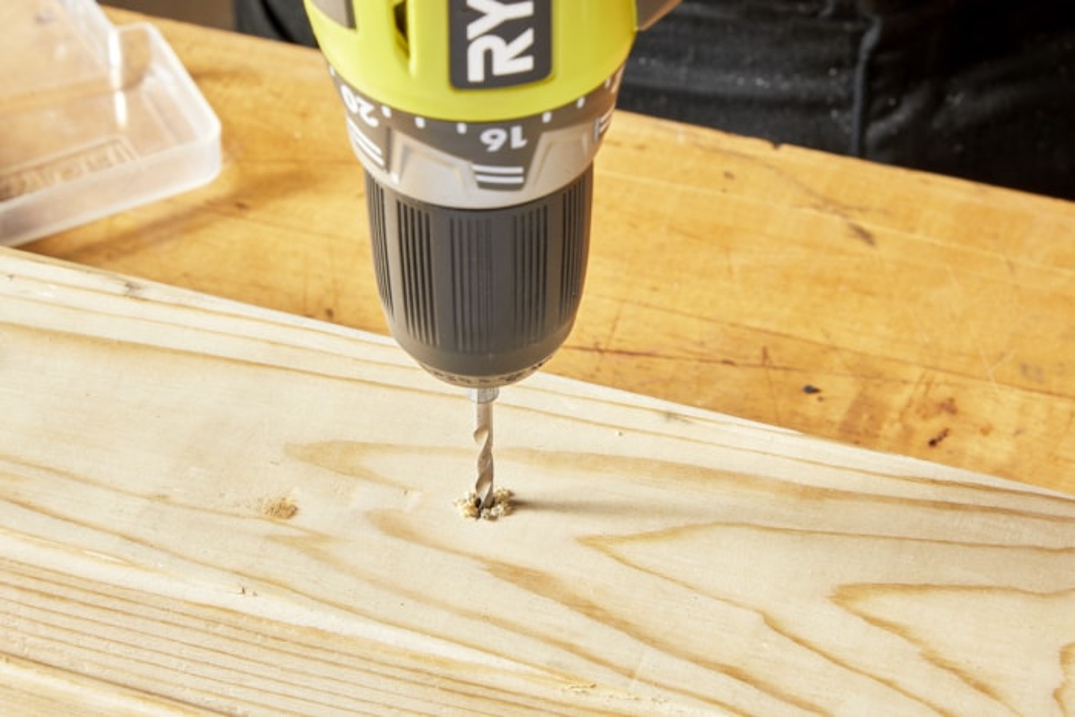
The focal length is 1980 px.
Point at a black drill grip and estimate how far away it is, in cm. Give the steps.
Location: (481, 280)
Endpoints: (378, 283), (584, 277)
Apparent size = √((584 − 378)² + (283 − 277)²) = 206 px
True size ≈ 4.0 cm
Distance from the camera = focal length × true size ÷ apparent size = 1980 × 4.0 ÷ 206 = 38.4 cm
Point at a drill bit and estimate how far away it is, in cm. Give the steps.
Location: (484, 442)
Endpoints: (482, 389), (484, 508)
Apparent size = √((484 − 482)² + (508 − 389)²) = 119 px
True size ≈ 2.7 cm
Distance from the camera = focal length × true size ÷ apparent size = 1980 × 2.7 ÷ 119 = 44.9 cm
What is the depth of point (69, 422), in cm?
47.4
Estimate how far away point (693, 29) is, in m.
0.654
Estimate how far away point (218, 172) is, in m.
0.573
